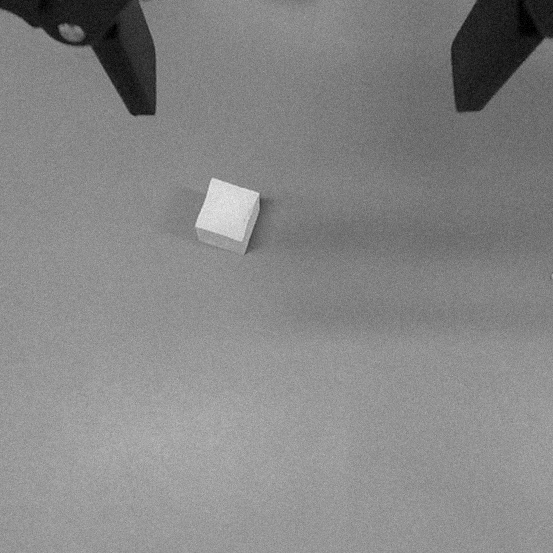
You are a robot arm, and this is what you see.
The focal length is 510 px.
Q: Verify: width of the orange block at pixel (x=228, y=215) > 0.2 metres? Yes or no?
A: No.
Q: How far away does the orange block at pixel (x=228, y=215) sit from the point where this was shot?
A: 0.575 metres.
